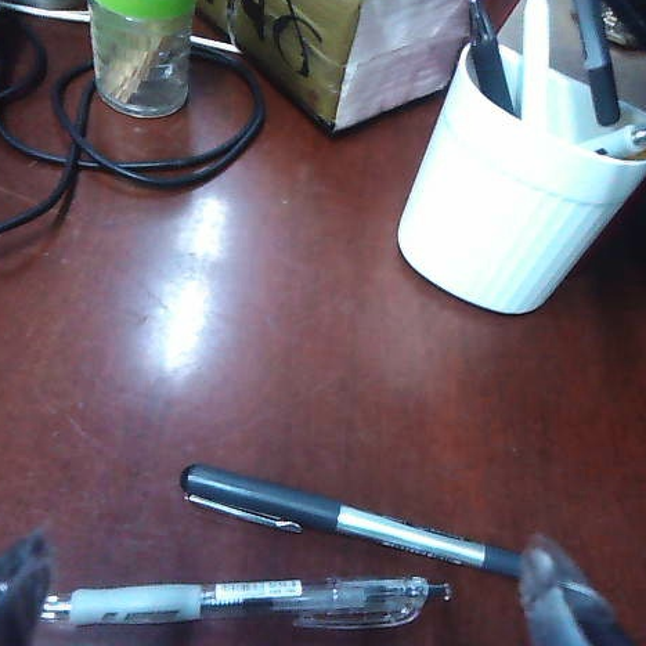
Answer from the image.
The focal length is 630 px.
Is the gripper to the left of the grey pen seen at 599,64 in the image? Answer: yes
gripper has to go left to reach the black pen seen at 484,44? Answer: no
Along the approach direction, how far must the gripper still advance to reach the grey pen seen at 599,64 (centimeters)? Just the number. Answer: 18.9
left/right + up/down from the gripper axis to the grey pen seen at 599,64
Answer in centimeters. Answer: right by 10.2, up by 4.7
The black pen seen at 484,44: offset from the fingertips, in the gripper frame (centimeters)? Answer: right by 6.1, up by 5.2, forward by 20.3
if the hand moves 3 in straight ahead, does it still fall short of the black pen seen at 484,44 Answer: yes
